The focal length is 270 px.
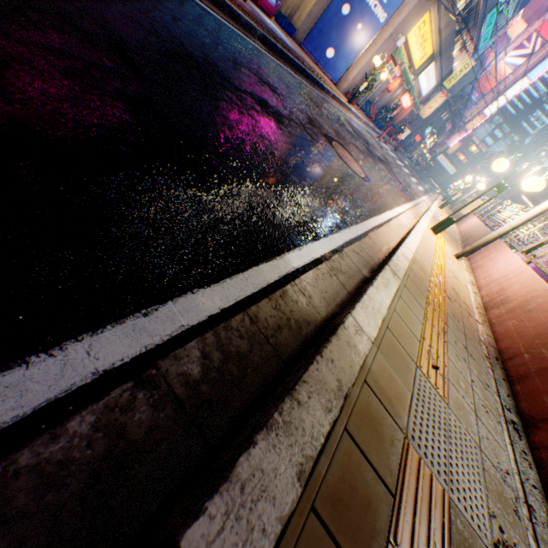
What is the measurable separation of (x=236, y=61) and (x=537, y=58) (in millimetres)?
66077

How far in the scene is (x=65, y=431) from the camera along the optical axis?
74 centimetres

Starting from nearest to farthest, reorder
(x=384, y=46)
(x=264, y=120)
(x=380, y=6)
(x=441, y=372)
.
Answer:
(x=441, y=372)
(x=264, y=120)
(x=380, y=6)
(x=384, y=46)

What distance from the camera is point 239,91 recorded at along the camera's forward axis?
3605 mm

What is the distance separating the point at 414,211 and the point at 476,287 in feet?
11.6

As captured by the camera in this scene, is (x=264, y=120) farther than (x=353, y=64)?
No

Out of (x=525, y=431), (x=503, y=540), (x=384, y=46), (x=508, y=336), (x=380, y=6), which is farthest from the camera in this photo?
(x=384, y=46)

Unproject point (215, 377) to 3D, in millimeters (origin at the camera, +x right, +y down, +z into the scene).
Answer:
(-237, 418, 1109)

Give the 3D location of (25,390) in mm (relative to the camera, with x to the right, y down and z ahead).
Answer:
(-675, 315, 743)

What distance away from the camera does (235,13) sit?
6.17 metres

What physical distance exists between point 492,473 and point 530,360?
2214 millimetres

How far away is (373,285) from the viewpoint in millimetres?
2262

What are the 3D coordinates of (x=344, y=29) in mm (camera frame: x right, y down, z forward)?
(3454, -11954, 13398)

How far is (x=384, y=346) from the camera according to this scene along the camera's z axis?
5.87ft

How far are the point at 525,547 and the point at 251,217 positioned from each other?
2.56 meters

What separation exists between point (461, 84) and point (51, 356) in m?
46.4

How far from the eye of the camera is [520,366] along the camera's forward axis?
10.8 feet

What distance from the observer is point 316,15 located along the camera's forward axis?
13.1 metres

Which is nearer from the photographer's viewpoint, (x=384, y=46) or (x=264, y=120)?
(x=264, y=120)

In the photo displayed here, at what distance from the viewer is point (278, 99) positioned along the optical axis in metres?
4.89

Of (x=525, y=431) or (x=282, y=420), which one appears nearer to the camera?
(x=282, y=420)

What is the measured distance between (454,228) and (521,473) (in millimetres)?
15112

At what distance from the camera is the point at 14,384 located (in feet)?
2.41
